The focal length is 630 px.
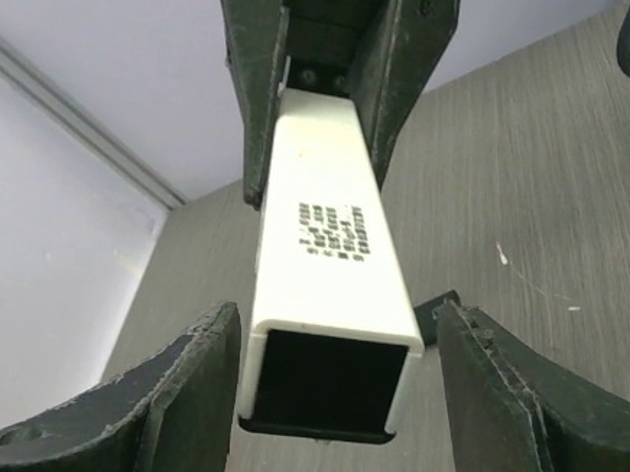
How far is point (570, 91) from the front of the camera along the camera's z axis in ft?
1.927

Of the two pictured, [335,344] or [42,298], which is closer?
[335,344]

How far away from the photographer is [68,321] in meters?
0.849

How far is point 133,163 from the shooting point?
99.0cm

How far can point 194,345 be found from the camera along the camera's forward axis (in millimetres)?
113

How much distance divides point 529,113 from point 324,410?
0.561 m

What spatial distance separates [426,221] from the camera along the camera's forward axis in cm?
60.4

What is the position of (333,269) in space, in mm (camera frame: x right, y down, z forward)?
(4, 6, 118)

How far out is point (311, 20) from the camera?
238mm

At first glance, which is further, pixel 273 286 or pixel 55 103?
pixel 55 103

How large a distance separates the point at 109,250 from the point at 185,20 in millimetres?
352

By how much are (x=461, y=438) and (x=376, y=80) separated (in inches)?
5.16

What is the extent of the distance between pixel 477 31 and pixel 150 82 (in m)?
0.443

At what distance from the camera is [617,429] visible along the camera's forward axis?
0.070 m

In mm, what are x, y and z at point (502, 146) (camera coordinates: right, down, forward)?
(184, -88, 600)

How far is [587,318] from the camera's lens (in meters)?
0.430

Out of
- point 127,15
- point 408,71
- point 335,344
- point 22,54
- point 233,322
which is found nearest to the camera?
point 335,344

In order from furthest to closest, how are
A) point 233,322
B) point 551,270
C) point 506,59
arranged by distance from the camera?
point 506,59
point 551,270
point 233,322

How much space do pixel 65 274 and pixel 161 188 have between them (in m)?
0.216

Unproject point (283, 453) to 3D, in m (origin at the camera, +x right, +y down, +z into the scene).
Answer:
(-0.026, 0.188, 0.539)

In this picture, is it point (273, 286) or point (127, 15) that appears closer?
point (273, 286)

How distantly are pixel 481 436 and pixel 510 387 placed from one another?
1.6 cm

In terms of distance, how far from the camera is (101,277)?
2.981 ft
